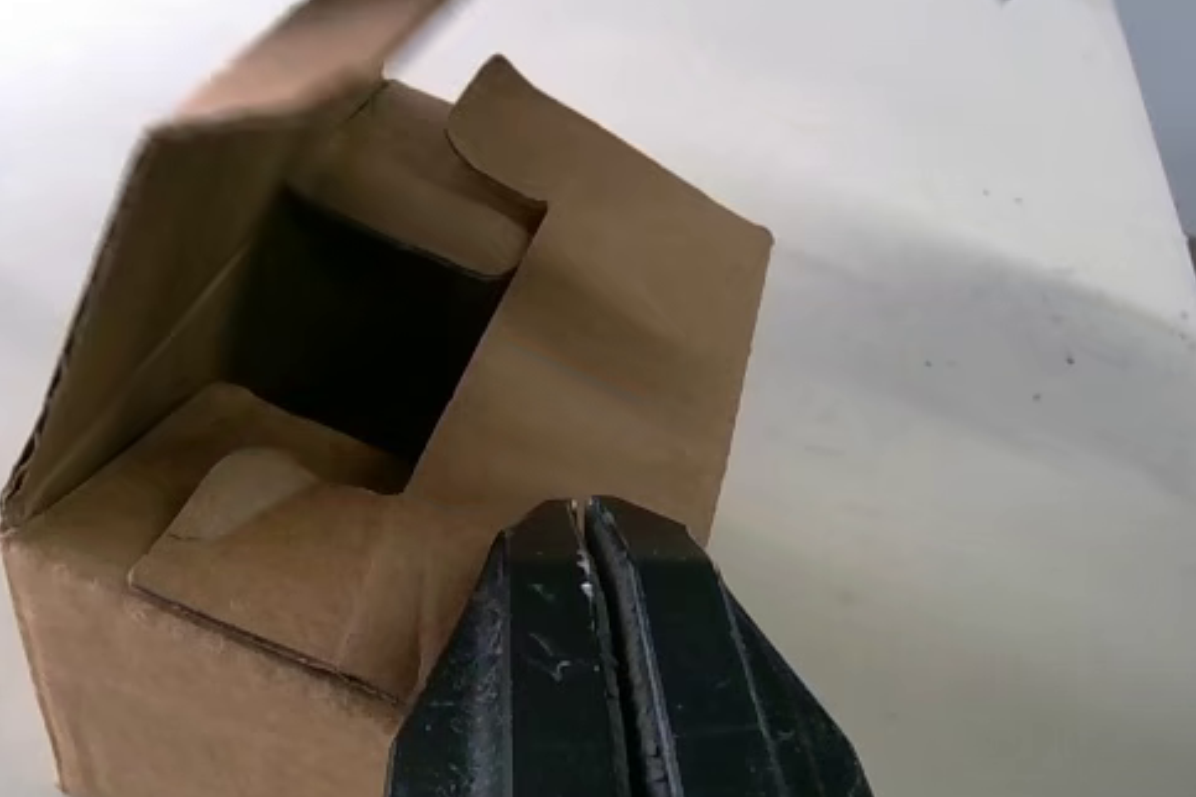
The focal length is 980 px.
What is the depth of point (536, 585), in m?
0.072
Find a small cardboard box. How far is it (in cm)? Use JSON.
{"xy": [281, 486], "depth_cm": 9.7}
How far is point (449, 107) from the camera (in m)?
0.148
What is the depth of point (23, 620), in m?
0.100
